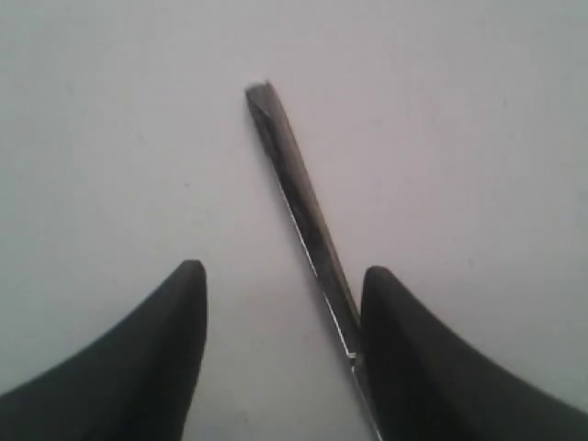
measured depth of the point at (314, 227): 16.2 cm.
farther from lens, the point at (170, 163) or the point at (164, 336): The point at (170, 163).
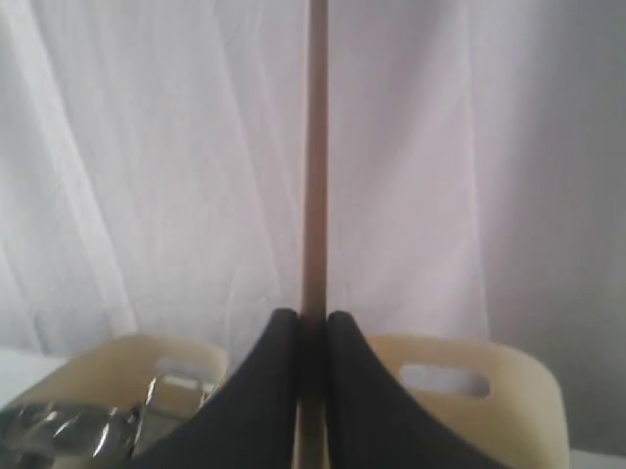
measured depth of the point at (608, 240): 46.0 cm.
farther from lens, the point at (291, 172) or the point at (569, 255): The point at (291, 172).
